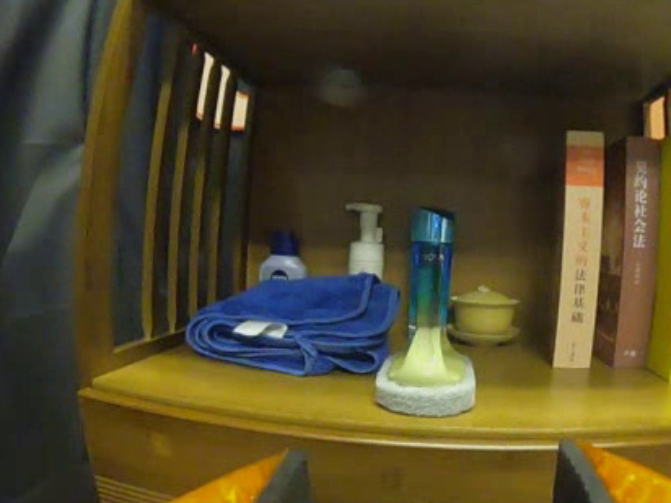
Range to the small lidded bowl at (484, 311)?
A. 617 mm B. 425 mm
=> A
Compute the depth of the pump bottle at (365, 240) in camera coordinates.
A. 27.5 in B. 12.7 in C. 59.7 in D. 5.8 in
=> A
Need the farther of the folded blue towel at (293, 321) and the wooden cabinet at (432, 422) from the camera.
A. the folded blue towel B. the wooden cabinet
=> A
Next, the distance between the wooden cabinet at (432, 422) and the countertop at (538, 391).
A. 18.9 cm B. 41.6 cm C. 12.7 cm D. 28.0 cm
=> C
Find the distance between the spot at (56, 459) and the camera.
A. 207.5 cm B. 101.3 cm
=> B
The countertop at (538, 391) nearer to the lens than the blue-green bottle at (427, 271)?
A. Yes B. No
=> A
